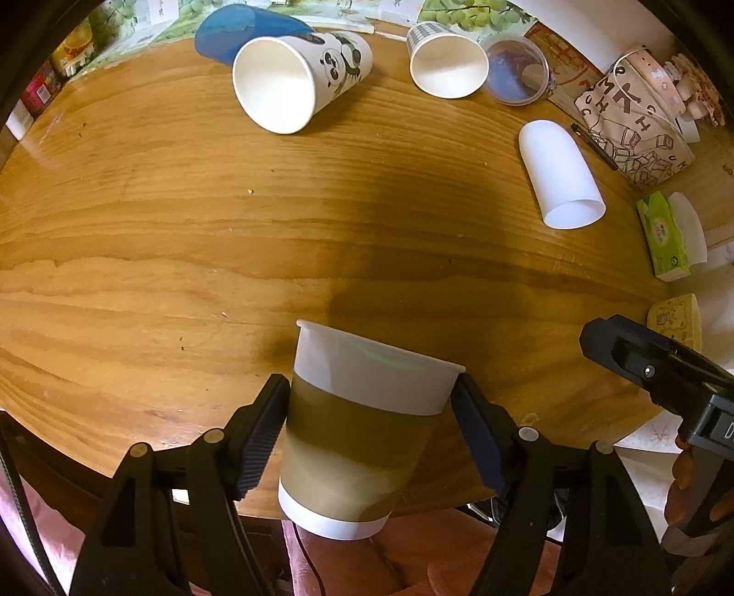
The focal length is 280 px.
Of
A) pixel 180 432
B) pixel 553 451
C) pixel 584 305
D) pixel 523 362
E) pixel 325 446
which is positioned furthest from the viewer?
pixel 584 305

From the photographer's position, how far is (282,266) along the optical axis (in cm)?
14.8

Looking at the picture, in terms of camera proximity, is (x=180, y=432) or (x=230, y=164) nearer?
(x=180, y=432)

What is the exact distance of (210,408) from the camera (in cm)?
12.7

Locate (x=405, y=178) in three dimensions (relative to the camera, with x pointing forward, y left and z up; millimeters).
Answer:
(176, -25, 87)

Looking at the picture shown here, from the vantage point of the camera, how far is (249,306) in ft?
0.462

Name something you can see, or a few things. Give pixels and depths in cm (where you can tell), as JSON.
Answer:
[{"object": "pen", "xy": [596, 146]}, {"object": "blue cup", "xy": [229, 32]}, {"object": "tissue pack", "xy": [664, 239]}, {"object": "wooden table", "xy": [183, 229], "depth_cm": 13.8}, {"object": "printed bag", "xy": [637, 114]}, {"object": "panda cup", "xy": [298, 77], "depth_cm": 12.5}]

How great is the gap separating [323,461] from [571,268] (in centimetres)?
24.6

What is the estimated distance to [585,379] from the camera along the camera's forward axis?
0.187 meters

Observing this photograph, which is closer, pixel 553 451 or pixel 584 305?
pixel 553 451

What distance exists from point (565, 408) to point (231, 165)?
305 millimetres

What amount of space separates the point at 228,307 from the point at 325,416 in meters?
0.087

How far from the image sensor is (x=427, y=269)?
0.549 feet

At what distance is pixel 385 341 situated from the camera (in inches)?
6.06

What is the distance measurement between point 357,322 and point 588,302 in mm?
216

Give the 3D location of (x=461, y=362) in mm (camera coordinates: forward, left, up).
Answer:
(162, -56, -34)

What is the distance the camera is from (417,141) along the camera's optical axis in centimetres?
18.5

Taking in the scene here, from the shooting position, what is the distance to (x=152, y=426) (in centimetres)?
11.5
